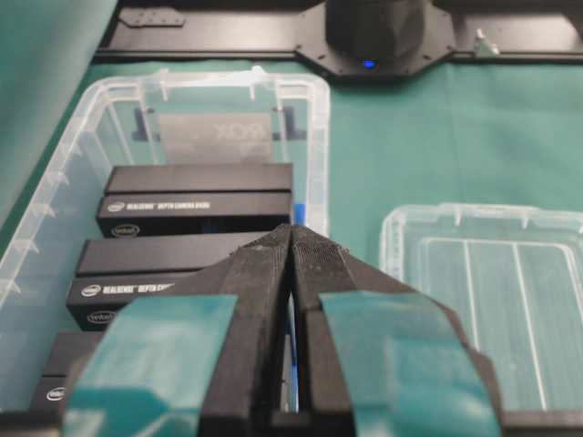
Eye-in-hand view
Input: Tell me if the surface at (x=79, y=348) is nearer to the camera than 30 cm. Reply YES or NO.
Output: NO
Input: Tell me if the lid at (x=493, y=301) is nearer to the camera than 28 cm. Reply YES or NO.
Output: NO
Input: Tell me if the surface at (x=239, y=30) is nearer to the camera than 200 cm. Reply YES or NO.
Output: YES
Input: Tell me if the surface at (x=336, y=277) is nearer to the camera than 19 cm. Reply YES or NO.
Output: YES
